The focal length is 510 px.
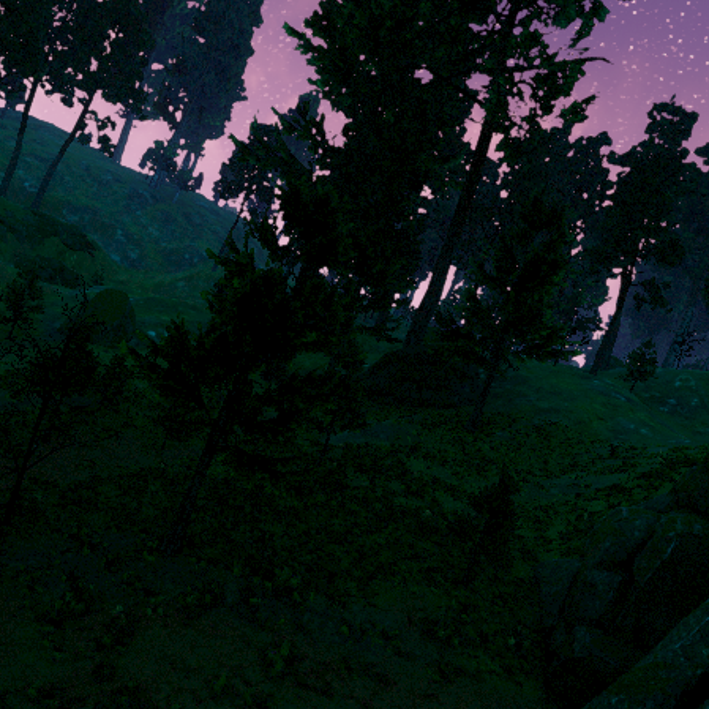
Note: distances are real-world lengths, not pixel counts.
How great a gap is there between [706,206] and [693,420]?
4022 centimetres

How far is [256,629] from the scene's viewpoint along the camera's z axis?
12.4 metres

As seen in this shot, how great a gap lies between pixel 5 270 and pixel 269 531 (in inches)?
1775

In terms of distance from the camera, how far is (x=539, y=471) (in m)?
30.3

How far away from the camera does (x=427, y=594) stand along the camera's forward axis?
14.7 meters

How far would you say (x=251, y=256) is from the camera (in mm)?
15495

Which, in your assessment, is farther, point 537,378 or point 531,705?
point 537,378

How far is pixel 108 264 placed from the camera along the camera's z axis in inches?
2695

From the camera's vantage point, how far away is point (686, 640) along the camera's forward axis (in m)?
10.1

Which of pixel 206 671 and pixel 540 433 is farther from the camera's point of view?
pixel 540 433

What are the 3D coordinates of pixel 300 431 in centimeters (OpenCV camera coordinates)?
(-364, 508, 3381)

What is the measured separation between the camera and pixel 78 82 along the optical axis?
6625 centimetres

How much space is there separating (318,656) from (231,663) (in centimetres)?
212

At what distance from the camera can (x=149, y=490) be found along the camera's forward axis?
19723 mm

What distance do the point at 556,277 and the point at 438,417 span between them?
12424 millimetres

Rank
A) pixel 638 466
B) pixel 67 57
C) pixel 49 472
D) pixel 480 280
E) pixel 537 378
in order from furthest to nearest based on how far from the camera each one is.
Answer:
pixel 67 57 → pixel 537 378 → pixel 480 280 → pixel 638 466 → pixel 49 472

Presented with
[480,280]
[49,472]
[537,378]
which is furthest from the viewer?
[537,378]

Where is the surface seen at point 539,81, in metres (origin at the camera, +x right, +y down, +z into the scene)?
(12.60, -18.79, 34.46)

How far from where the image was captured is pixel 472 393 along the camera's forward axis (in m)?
42.1

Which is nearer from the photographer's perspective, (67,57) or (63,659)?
(63,659)

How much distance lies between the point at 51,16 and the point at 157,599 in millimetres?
79899

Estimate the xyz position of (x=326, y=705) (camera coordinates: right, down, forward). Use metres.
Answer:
(-0.61, 7.13, 10.63)

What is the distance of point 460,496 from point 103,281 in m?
59.3
